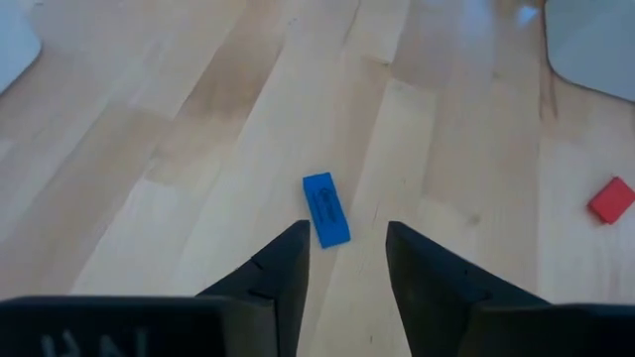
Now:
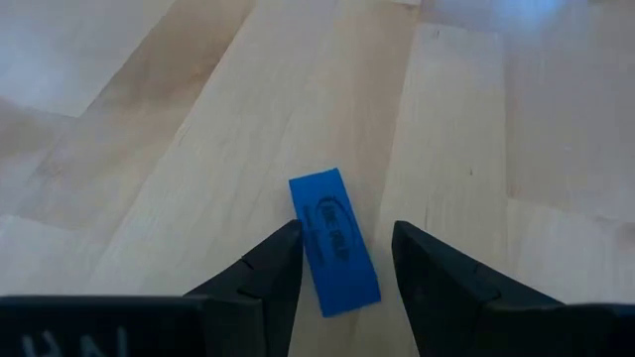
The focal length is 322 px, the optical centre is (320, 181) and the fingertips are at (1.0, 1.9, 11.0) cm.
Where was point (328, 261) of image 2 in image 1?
[326, 223]
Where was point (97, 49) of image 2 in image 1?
[176, 66]
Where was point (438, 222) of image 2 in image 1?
[383, 209]
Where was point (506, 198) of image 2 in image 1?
[419, 199]
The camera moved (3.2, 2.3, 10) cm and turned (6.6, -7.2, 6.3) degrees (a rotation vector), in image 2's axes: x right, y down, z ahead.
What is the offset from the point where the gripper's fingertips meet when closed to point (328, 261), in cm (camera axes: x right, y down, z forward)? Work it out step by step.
Match in image 1: (326, 223)
Lens distortion: small
With the camera's turn undone = (326, 223) rotated by (-6.6, 7.2, -6.3) degrees = (374, 259)
Parallax in x = 374 − 328 = 46 px
Pixels from centre = 374 − 320 = 54 px
Depth = (focal length × move right − pixels from centre × move ahead) / parallax = (322 × 3.2 − 54 × 10) / 46 = (1030.4 − 540) / 46 = 490.4 / 46 = 10.7 cm
Right of the camera = (x − centre x) × depth / focal length = (328 − 320) × 10.7 / 322 = 0.3 cm
Down from the camera = (y − centre y) × depth / focal length = (261 − 181) × 10.7 / 322 = 2.7 cm
From the fingertips = (right, down, depth) − fingertips = (0.3, 2.7, 10.7) − (1.0, 1.9, 11.0) = (-0.7, 0.8, -0.3) cm
Would closing now pinch that exact spot? yes
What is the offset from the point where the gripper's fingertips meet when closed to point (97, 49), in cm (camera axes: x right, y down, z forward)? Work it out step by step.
Match in image 1: (176, 66)
Lens distortion: small
With the camera's turn undone = (176, 66) rotated by (-6.6, 7.2, -6.3) degrees = (217, 124)
Parallax in x = 217 − 97 = 120 px
Pixels from centre = 217 − 320 = -103 px
Depth = (focal length × move right − pixels from centre × move ahead) / parallax = (322 × 3.2 − (-103) × 10) / 120 = (1030.4 − (-1030)) / 120 = 2060.4 / 120 = 17.2 cm
Right of the camera ≈ -12.1 cm
Down from the camera ≈ -7.2 cm
From the fingertips = (right, down, depth) − fingertips = (-12.1, -7.2, 17.2) − (1.0, 1.9, 11.0) = (-13.1, -9.1, 6.2) cm
Would closing now pinch that exact spot? no
